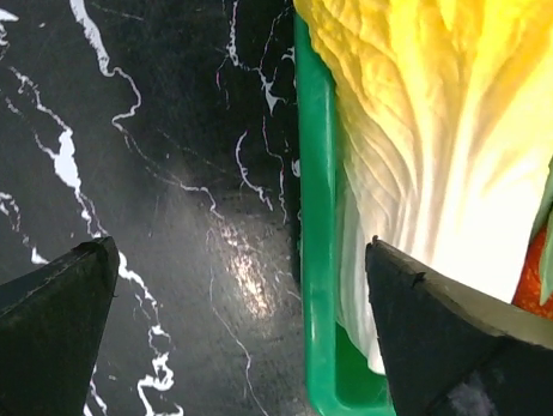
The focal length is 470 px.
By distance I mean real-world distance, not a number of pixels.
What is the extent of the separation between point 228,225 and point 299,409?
11.5cm

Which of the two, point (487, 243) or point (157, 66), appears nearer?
point (487, 243)

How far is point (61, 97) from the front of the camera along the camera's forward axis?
20.7 centimetres

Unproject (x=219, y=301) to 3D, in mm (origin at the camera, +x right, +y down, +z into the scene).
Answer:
(-30, 48, 243)

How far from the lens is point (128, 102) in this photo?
0.210 metres

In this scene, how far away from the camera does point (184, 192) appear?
22.4 cm

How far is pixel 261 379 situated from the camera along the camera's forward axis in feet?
0.848

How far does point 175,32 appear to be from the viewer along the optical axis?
20.2 centimetres

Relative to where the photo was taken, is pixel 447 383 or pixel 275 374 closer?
pixel 447 383

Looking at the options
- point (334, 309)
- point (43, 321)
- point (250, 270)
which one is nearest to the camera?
point (43, 321)

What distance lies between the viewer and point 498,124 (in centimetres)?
13.1

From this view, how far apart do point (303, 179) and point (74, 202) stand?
4.83 inches

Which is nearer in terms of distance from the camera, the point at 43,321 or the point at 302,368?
the point at 43,321

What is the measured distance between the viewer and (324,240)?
171 millimetres

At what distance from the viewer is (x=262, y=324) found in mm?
248

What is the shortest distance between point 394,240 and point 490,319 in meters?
0.073

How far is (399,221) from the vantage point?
0.157 metres

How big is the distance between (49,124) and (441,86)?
0.171 m

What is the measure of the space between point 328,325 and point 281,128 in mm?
92

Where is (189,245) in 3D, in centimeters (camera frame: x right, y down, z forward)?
(-4.4, 1.8, 23.3)

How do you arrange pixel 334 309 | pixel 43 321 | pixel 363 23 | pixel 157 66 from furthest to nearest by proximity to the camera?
pixel 157 66 → pixel 334 309 → pixel 363 23 → pixel 43 321

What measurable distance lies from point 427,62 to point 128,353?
0.680 ft

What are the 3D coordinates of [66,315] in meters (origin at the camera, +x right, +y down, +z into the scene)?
(-0.051, 0.026, 0.110)
